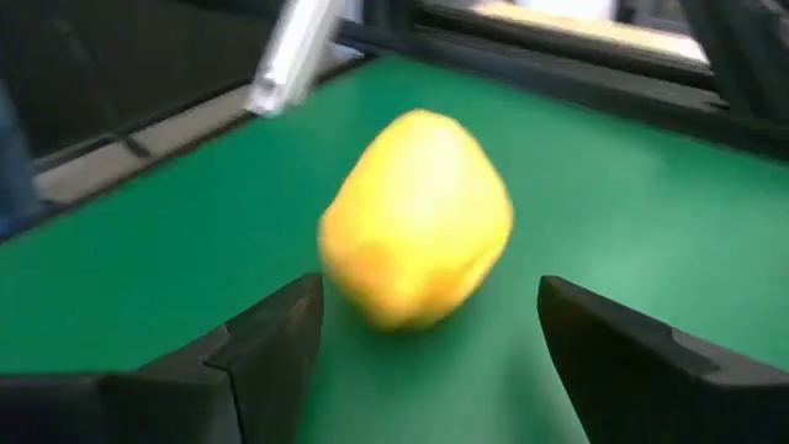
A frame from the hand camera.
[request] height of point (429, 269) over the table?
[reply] Its height is 3.0 cm.
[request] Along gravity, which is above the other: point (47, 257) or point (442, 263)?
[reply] Point (442, 263) is higher.
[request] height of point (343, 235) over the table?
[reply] It's 3.2 cm up.
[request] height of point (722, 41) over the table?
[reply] Its height is 4.7 cm.
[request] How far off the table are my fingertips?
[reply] I'd estimate 1.8 cm.
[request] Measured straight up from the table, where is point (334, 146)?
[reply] Its height is 0.0 cm.
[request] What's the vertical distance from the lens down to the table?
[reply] It's 10.5 cm up.
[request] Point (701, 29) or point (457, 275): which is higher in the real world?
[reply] It's point (701, 29).
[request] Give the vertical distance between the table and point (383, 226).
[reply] Its height is 3.8 cm.
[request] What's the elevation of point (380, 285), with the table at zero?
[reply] It's 2.7 cm up.
